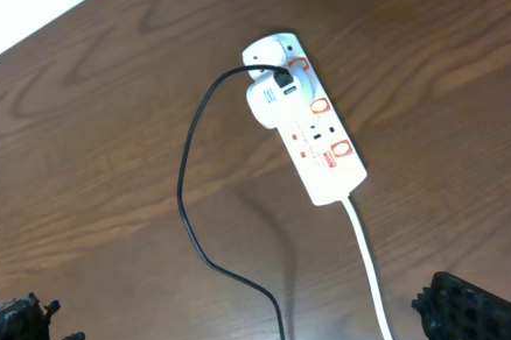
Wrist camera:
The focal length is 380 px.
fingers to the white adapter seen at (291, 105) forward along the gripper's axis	325 mm.
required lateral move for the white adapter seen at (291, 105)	Right.
